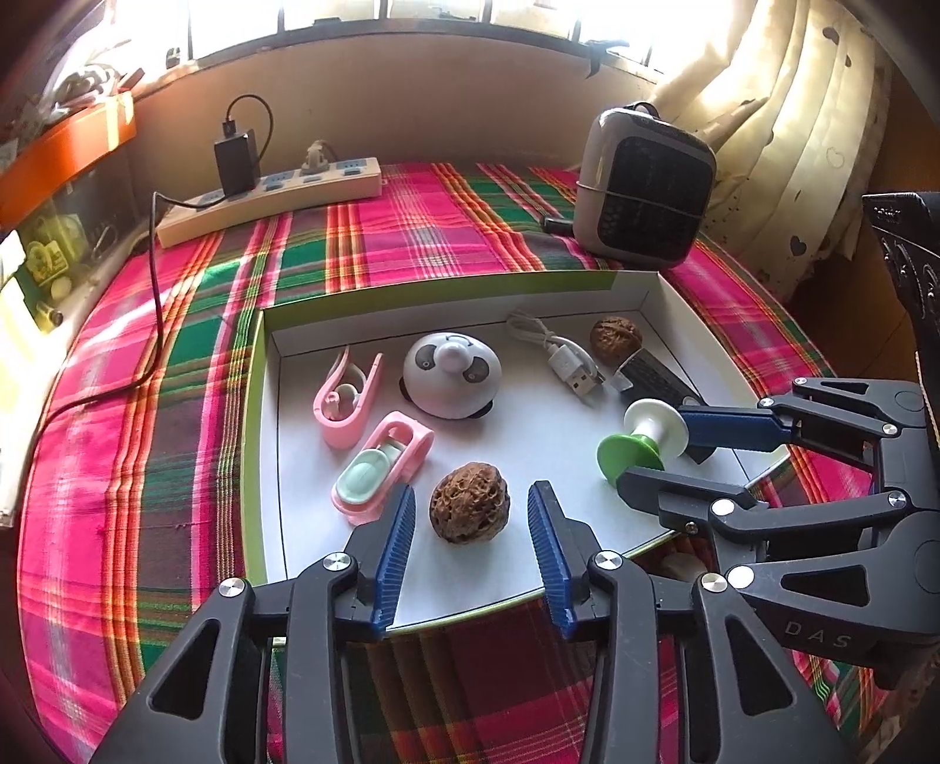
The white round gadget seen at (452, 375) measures 0.044m across.
